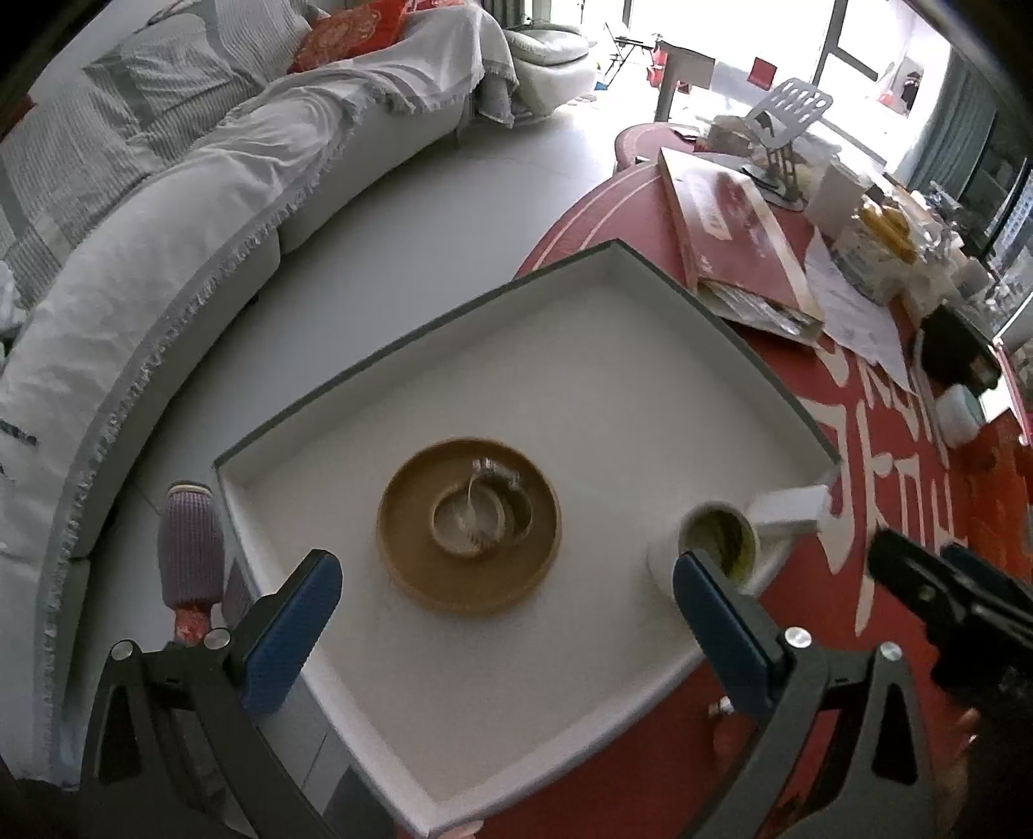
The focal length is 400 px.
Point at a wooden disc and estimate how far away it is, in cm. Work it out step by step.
Position in the image: (503, 575)
Endpoints: (404, 590), (532, 463)
Apparent size = sqrt((532 - 404)^2 + (590 - 463)^2) = 180 px
Real size: about 8.2 cm
Distance = focal length * real size / apparent size = 400 * 8.2 / 180 = 18.2 cm
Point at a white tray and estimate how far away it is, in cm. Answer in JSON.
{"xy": [593, 365], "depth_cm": 23.0}
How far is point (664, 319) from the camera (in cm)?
24.1
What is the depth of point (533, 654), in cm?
16.2
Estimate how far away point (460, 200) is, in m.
1.05
